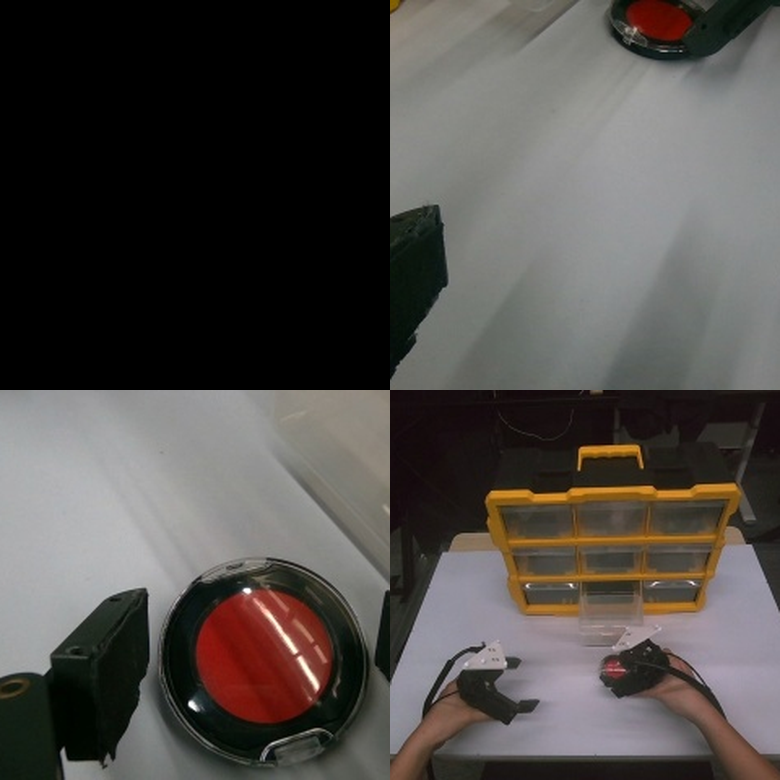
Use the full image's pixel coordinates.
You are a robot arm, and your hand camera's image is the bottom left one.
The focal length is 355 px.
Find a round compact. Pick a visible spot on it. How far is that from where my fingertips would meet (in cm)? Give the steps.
Where the fingertips would meet: at (256, 605), depth ≈ 11.2 cm
Round compact: at (262, 660), depth ≈ 10.5 cm
Ahead = object depth − fingertip depth = 10.5 − 11.2 = -0.7 cm
Right of the fingertips ≈ 0.1 cm
Down from the fingertips ≈ 1.6 cm
Total distance = √(ahead² + right² + down²) = √((-0.7)² + 0.1² + 1.6²) = 1.7 cm
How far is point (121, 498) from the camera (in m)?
0.139
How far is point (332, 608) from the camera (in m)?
0.112
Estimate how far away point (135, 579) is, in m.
0.124
